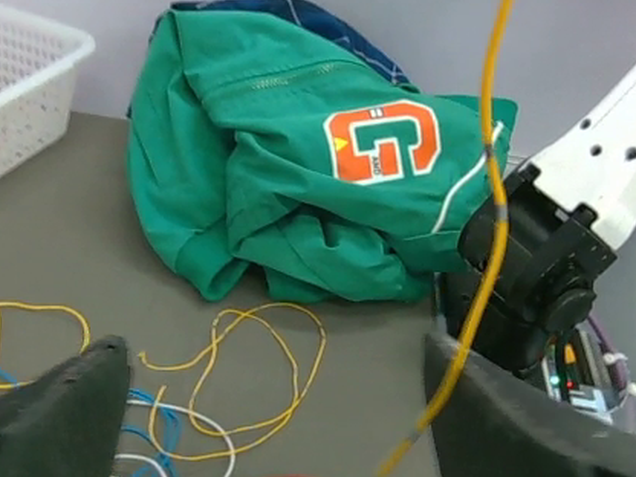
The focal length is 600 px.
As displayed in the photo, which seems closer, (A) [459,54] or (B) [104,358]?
(B) [104,358]

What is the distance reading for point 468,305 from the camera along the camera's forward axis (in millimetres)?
498

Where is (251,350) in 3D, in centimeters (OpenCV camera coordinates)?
(-5.1, 8.6, 45.2)

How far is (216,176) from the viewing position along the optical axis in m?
0.481

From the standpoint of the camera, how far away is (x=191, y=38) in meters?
0.473

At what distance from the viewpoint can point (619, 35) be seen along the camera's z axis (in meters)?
0.633

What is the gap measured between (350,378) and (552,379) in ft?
0.512

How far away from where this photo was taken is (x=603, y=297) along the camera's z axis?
56.4cm

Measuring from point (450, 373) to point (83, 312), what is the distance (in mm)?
391

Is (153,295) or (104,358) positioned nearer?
(104,358)

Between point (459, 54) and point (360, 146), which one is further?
point (459, 54)

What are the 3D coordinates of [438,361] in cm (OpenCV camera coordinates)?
(2.6, 2.7, 13.2)

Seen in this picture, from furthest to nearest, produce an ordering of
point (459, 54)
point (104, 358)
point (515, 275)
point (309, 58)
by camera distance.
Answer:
point (459, 54) > point (309, 58) > point (515, 275) > point (104, 358)

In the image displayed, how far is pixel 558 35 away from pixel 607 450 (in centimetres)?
63.8

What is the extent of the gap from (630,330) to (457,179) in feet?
0.692

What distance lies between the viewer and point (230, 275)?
0.482 metres

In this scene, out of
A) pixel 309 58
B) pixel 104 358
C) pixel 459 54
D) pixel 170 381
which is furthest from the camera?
pixel 459 54

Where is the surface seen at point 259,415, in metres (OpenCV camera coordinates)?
(-0.041, 0.123, 0.410)

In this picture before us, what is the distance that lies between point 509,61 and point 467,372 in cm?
60.5

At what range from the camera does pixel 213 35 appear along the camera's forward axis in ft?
1.563

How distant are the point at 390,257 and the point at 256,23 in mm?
216

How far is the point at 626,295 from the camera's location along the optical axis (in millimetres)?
571

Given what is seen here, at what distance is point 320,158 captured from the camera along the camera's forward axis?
44.6cm
